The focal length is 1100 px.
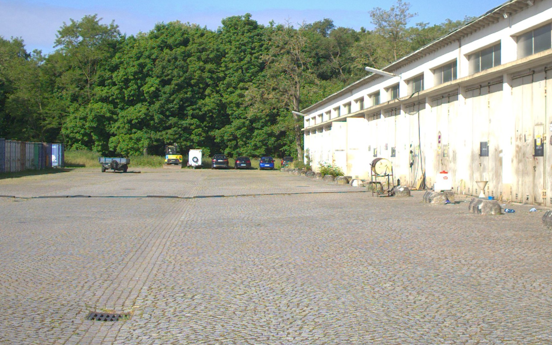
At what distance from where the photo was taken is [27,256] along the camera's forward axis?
1615cm

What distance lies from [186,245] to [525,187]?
15305 millimetres

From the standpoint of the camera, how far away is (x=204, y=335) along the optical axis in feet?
31.6

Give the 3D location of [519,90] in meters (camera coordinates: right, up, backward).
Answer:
(7.04, 2.36, -31.87)

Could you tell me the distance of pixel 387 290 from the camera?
12210 millimetres

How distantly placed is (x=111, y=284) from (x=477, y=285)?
435 centimetres

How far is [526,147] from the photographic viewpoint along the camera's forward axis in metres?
31.4

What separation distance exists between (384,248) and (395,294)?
567 cm

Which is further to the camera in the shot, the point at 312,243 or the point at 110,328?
the point at 312,243

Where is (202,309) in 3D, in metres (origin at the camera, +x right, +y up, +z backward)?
(-0.74, -1.37, -11.11)

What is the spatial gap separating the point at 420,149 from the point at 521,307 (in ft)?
126

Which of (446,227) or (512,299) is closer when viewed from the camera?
(512,299)

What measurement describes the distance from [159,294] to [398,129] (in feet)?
142

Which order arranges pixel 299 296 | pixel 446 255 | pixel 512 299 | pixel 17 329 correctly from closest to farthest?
1. pixel 17 329
2. pixel 512 299
3. pixel 299 296
4. pixel 446 255

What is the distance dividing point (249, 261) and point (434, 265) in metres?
2.72

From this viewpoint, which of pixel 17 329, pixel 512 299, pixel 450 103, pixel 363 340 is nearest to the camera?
pixel 363 340

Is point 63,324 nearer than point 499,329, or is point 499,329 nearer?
point 499,329

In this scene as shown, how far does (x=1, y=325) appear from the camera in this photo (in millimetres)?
9875

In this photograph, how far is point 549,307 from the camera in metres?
10.6

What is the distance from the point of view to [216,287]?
1292 cm

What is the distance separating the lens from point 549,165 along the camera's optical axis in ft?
95.5

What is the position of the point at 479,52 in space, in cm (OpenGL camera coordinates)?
(689, 403, -3725)

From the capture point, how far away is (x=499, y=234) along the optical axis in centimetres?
1944
